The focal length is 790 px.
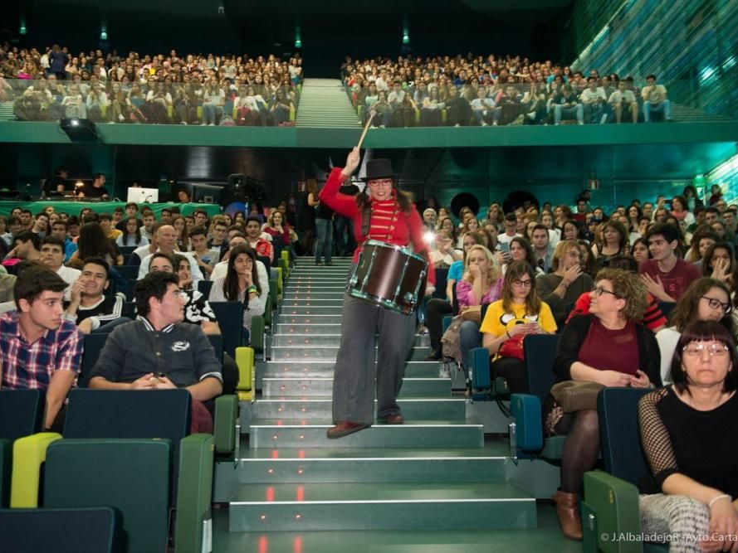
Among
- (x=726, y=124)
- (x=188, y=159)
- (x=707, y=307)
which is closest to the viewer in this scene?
(x=707, y=307)

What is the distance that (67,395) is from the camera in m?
3.71

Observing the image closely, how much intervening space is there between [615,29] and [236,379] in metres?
16.3

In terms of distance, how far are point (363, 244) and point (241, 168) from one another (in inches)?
521

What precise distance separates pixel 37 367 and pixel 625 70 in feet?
54.2

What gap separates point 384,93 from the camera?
49.2 feet

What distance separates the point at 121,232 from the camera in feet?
30.9

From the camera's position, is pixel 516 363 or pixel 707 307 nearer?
pixel 707 307

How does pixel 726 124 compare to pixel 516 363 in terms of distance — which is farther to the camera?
pixel 726 124

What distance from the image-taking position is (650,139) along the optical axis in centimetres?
1449

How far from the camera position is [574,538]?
3.57 meters

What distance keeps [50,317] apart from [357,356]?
5.11 feet

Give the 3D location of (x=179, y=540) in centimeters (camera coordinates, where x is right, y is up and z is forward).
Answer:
(-65, -90, 268)

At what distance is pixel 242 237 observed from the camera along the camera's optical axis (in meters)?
7.44

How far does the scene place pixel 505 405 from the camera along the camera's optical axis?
16.3ft

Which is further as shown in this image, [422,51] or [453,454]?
[422,51]

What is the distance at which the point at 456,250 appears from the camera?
27.2ft

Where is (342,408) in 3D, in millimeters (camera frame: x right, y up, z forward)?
(-143, -708, 4218)

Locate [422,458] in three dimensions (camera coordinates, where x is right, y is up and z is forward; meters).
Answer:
(0.29, -0.99, 4.29)

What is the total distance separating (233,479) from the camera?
4149mm

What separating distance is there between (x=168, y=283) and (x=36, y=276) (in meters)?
0.61

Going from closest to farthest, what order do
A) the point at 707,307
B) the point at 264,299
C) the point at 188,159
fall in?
1. the point at 707,307
2. the point at 264,299
3. the point at 188,159

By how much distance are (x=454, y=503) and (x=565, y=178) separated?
1440 cm
